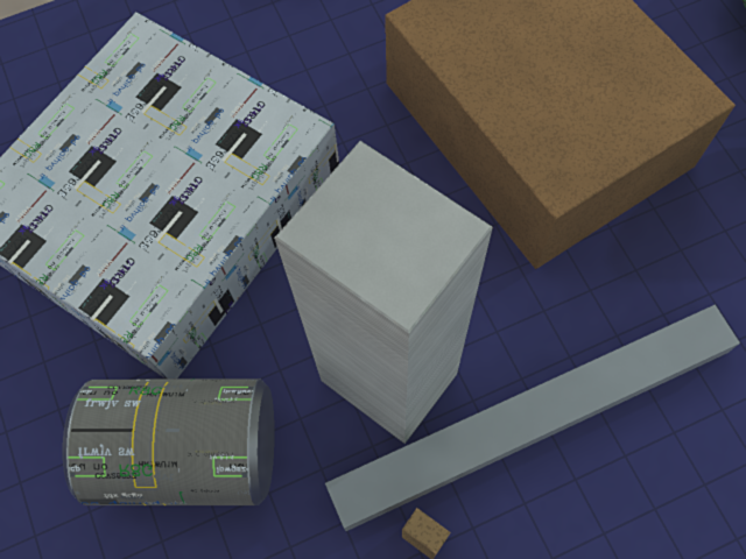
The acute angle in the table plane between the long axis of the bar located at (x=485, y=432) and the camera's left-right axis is 24°.
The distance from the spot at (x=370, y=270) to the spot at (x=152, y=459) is 20.6 centimeters.
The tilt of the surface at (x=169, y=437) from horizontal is 7°.
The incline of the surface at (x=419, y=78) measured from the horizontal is 90°.
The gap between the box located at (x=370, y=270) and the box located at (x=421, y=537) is 4.6 centimeters.
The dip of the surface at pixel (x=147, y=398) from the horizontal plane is 30°.
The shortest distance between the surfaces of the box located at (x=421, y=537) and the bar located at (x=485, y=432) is 1.0 centimeters.
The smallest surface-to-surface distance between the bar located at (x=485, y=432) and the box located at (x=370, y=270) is 0.5 centimeters.
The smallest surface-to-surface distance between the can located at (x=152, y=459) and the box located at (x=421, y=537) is 8.3 centimeters.
